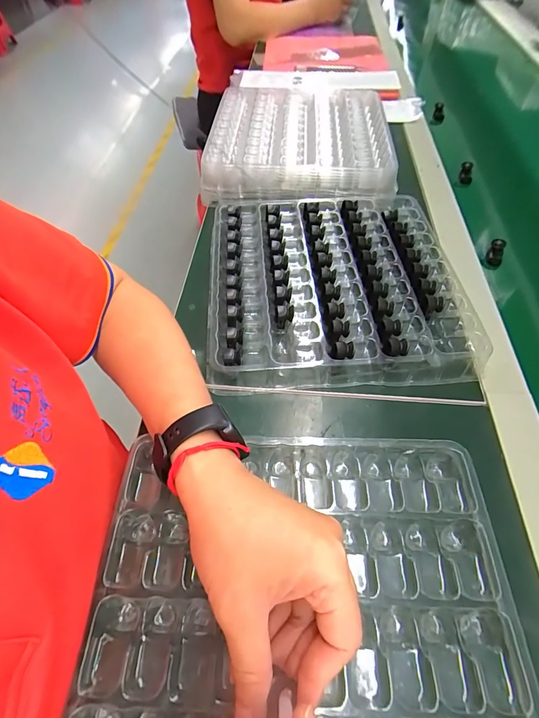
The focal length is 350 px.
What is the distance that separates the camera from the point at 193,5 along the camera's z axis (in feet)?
2.961

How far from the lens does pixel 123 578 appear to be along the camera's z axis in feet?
0.739

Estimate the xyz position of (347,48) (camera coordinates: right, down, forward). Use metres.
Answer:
(0.180, -0.719, 0.814)

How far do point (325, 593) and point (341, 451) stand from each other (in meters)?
0.129

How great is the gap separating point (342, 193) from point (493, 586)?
0.437 m

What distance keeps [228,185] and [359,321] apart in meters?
0.267

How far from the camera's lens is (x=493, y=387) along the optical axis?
0.329m

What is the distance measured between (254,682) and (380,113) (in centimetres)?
67.8

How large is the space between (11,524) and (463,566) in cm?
25.9

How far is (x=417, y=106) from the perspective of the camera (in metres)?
0.647

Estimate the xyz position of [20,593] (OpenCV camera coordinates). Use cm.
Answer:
(-10.9, 10.3, 15.4)

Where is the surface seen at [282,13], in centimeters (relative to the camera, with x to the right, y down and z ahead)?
(3.3, -86.4, 87.8)

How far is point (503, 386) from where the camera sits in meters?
0.326

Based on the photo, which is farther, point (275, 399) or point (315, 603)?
point (275, 399)

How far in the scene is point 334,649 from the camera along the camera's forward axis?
0.167 m

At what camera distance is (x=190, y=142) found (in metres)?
1.370

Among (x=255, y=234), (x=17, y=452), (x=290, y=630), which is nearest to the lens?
(x=17, y=452)

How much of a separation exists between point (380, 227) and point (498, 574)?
35.0 centimetres

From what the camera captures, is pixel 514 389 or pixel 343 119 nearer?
pixel 514 389

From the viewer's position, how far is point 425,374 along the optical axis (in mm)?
333

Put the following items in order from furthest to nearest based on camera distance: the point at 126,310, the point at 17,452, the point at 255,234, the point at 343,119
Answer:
the point at 343,119 > the point at 255,234 > the point at 126,310 > the point at 17,452

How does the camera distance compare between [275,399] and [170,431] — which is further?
[275,399]

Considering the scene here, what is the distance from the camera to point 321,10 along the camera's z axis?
91.3 centimetres
